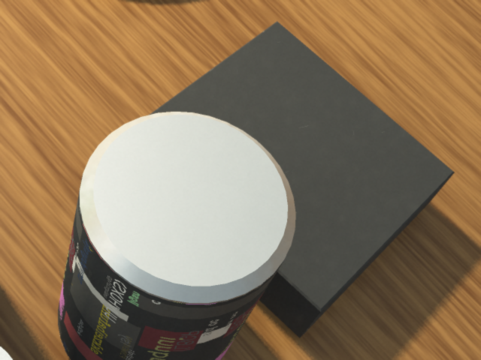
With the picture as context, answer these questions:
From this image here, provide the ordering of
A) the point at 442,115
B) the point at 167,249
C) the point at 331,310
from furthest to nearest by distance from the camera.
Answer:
the point at 442,115 > the point at 331,310 > the point at 167,249

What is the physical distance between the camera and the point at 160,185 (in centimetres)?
30.2

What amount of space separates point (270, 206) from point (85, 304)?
0.08m

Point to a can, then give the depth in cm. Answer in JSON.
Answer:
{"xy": [172, 240], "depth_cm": 29.3}

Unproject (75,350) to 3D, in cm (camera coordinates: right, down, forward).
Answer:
(-6.5, 6.8, 36.0)

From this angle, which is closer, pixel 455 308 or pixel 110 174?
pixel 110 174

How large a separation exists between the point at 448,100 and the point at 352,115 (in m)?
0.09

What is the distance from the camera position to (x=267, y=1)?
1.675 feet

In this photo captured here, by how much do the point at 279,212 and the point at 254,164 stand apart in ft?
0.07

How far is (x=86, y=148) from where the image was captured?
43.3 centimetres

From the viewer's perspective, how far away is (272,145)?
420 mm

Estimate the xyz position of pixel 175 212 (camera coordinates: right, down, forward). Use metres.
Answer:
(-0.021, 0.011, 0.298)

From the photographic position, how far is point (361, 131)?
1.433 ft

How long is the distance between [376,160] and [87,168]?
171mm

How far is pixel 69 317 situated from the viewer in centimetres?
35.0

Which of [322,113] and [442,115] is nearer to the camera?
[322,113]

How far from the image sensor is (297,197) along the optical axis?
408mm

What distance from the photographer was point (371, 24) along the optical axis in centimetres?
52.1
